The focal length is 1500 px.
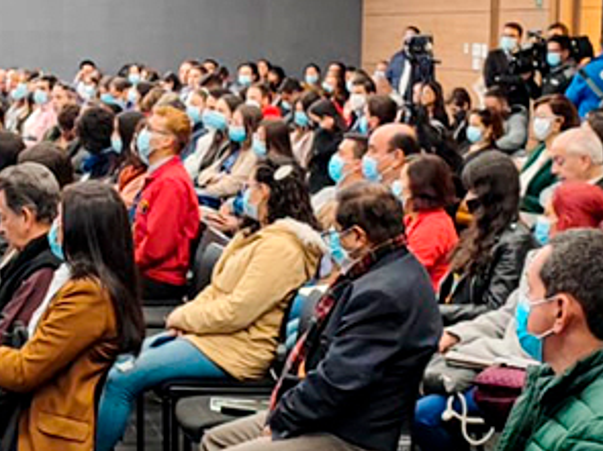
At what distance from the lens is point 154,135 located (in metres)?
6.57

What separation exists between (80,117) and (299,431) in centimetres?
483

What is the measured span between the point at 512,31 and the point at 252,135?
157 inches

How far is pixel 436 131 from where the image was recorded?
8965 mm

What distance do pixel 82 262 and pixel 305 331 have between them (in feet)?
2.63

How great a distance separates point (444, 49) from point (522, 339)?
39.1 feet

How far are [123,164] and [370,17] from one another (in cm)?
1079

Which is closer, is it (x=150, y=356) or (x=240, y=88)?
(x=150, y=356)

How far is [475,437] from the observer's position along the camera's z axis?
4104 millimetres

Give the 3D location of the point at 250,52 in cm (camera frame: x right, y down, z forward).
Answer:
(-65, -216, 1868)

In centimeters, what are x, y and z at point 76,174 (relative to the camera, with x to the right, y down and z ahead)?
(-124, -28, 820)

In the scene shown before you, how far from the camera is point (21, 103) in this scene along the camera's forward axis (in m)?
12.3

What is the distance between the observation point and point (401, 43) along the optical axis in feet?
55.3

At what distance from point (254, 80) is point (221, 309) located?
9897 mm

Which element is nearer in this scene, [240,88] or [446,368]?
[446,368]

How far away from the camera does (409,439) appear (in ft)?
14.6

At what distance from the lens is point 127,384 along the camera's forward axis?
16.1 feet

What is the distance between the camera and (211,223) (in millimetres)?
6831

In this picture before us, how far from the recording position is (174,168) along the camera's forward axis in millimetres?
6253

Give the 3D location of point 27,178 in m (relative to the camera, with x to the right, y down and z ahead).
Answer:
(-0.79, -0.14, 4.30)
